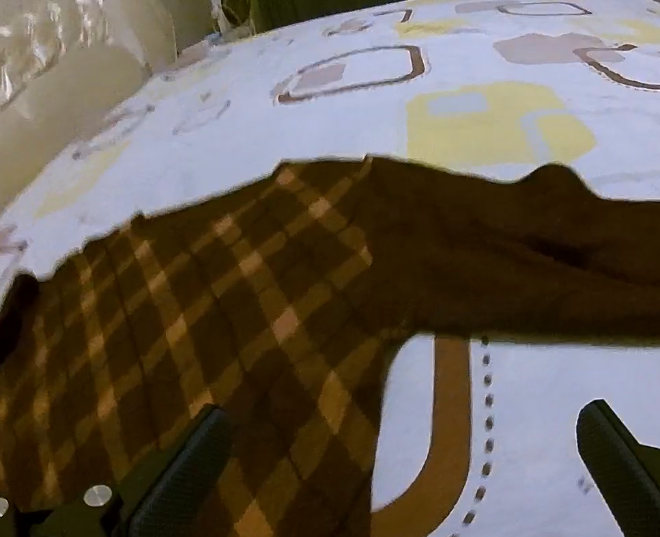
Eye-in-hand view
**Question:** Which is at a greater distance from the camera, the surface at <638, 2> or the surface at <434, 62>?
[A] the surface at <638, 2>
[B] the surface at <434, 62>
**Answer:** A

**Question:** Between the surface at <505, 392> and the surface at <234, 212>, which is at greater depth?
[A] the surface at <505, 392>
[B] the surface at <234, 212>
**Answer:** B

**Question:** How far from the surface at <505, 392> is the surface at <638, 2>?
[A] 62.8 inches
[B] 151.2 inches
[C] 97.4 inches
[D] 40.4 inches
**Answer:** A

